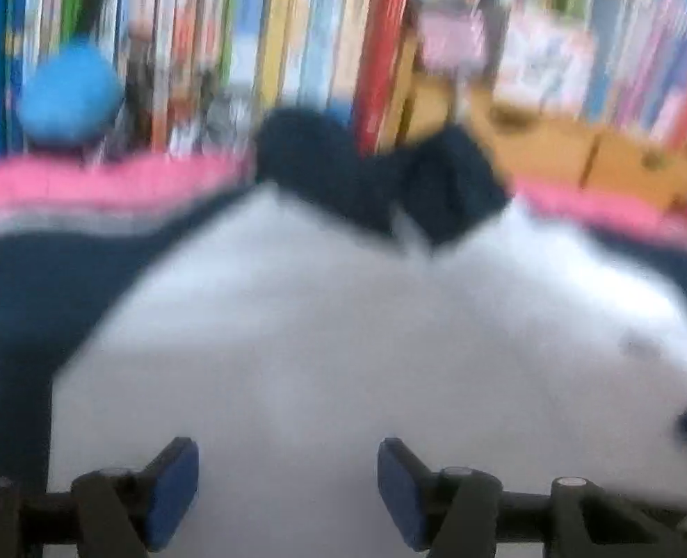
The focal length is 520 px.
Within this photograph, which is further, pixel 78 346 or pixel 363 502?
pixel 78 346

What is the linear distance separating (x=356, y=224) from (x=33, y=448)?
219 millimetres

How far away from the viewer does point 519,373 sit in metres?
0.221

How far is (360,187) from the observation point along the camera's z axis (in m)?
0.341

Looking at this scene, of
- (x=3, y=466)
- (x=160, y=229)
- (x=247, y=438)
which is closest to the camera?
(x=3, y=466)

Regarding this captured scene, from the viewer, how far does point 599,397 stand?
0.714 ft

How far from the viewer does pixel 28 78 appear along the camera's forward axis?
290 millimetres

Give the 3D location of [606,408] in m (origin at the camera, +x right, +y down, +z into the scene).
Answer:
(0.123, 0.056, 0.212)

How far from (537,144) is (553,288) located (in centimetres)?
25.4

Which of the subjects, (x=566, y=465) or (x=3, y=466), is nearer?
(x=3, y=466)

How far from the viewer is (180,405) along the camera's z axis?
0.540ft

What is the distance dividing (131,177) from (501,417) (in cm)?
28.3

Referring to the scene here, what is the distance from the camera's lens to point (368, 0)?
407 mm

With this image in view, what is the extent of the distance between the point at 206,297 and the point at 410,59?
30.6 cm

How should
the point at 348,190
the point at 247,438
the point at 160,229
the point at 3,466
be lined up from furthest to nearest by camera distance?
the point at 348,190
the point at 160,229
the point at 247,438
the point at 3,466

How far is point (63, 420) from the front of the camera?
14.4cm

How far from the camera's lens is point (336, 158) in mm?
327

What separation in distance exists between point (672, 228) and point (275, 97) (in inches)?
18.33

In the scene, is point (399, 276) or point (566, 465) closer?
point (566, 465)

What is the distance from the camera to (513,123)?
0.474 m

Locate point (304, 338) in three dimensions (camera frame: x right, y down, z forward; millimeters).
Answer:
(-16, 24, 211)

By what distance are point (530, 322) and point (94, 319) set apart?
0.688ft

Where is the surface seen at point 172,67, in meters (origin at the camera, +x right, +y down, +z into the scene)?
(-0.132, -0.173, 0.376)
